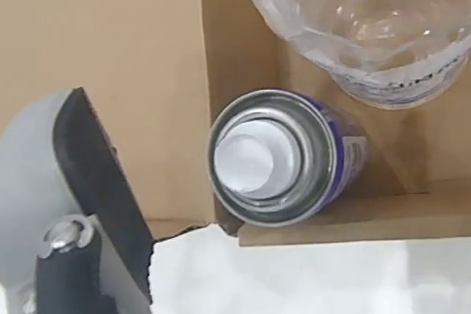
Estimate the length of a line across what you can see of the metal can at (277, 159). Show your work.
Real span: about 4.3 cm
Edge pixels: (239, 218), (317, 100)
Span in pixels = sqrt((317 - 239)^2 + (218 - 100)^2) = 141 px
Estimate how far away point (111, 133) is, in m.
0.204
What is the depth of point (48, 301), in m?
0.077
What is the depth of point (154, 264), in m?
0.257
